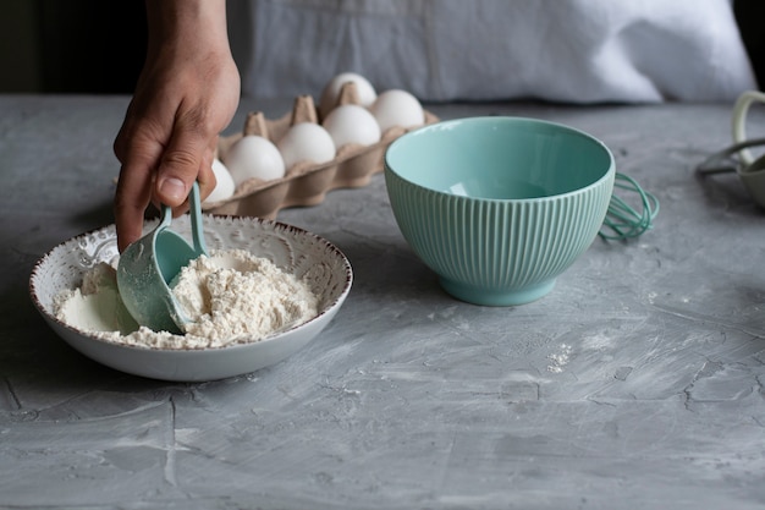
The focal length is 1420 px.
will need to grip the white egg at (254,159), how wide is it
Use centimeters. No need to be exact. 5 centimeters
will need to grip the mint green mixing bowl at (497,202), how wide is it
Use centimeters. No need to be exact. 14 centimeters
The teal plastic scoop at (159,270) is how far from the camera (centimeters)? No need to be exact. 85 centimeters
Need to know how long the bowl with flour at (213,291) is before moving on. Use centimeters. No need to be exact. 19 centimeters
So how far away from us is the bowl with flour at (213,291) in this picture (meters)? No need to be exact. 0.87 meters
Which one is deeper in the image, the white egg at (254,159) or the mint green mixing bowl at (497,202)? the white egg
